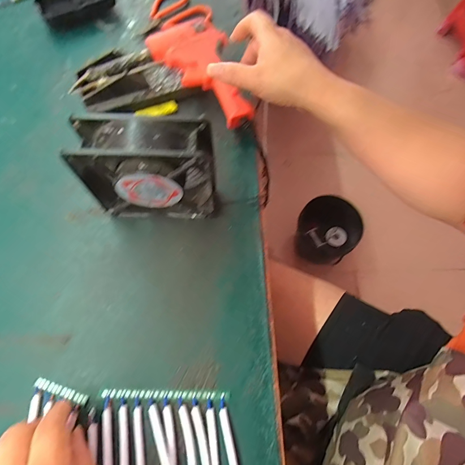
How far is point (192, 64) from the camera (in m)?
0.390
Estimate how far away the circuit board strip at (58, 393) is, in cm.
29.1
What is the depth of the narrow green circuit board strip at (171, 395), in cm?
29.0
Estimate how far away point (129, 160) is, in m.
0.287
